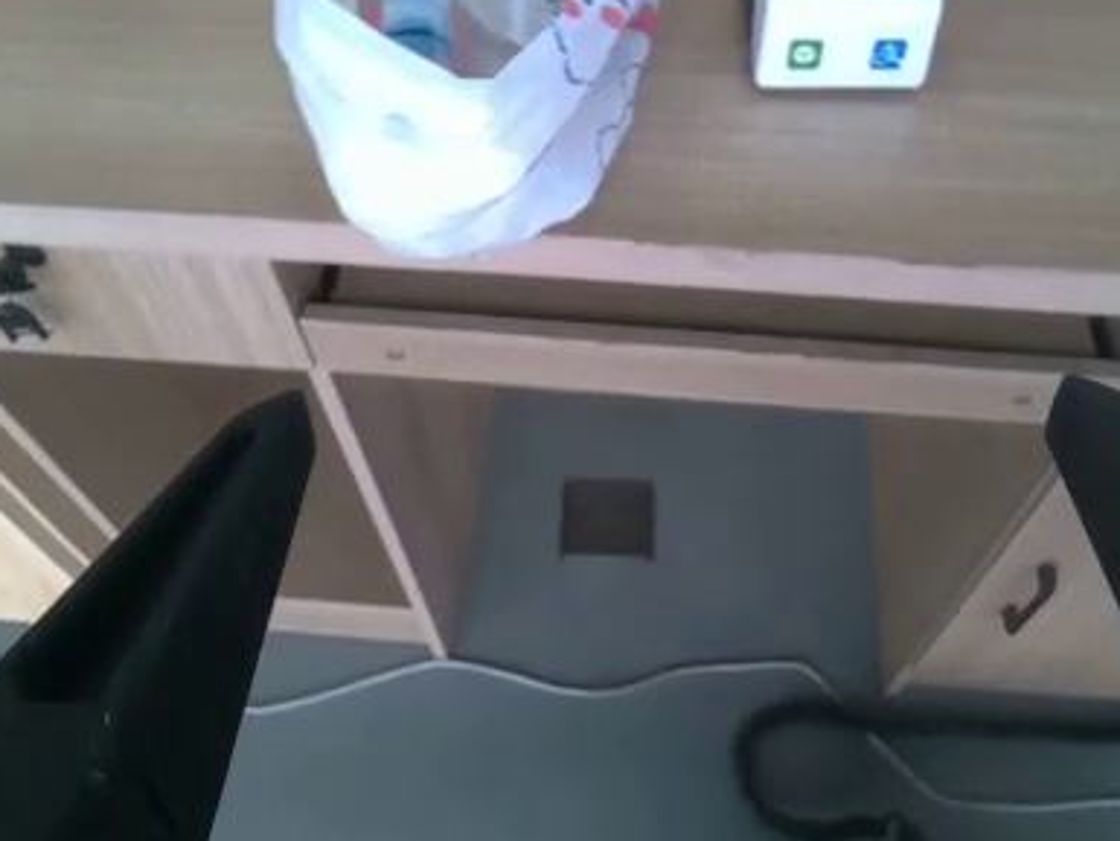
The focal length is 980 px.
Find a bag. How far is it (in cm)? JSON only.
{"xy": [466, 106], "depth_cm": 39.4}
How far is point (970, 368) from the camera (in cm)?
57.1
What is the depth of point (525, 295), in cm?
57.6
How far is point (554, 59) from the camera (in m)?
0.41
